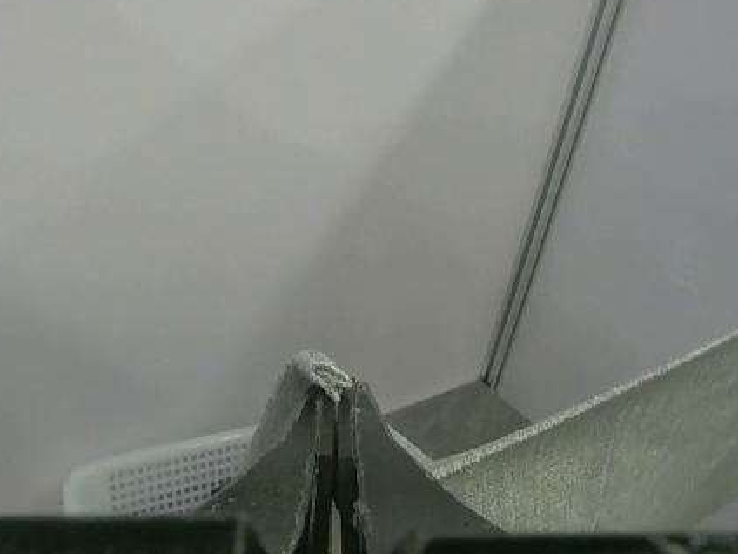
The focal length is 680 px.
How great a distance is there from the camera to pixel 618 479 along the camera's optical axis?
239 millimetres

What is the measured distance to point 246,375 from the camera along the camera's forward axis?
849mm

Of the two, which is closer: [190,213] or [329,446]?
[329,446]

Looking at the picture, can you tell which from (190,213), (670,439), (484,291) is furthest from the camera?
(484,291)

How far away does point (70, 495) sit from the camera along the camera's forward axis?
2.261ft

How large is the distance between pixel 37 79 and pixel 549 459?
51.4 cm

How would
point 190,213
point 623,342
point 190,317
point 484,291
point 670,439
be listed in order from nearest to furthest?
1. point 670,439
2. point 190,213
3. point 190,317
4. point 623,342
5. point 484,291

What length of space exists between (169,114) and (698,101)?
63.8 cm

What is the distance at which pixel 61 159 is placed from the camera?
591 mm

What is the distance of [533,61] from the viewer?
90.1 centimetres

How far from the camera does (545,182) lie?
1032 millimetres

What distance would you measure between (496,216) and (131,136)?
0.561 meters

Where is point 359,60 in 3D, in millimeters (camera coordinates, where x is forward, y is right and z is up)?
(735, -11, 229)

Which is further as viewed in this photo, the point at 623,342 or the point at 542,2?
the point at 623,342

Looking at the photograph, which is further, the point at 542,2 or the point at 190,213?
the point at 542,2

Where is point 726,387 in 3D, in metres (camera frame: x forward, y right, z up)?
(0.255, 0.133, -0.041)

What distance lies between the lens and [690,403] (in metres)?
0.246

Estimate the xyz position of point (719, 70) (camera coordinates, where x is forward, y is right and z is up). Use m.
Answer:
(0.840, 0.420, 0.247)

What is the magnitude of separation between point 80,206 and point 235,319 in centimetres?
23.7

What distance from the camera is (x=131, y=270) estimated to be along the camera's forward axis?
0.684 m

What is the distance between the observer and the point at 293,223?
783 millimetres

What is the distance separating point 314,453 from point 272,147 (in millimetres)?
648

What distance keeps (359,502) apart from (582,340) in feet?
3.350
